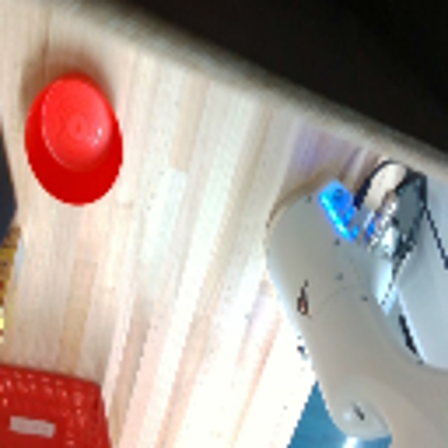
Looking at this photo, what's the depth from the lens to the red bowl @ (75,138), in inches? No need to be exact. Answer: 23 in
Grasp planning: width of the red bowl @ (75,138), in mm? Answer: 117 mm
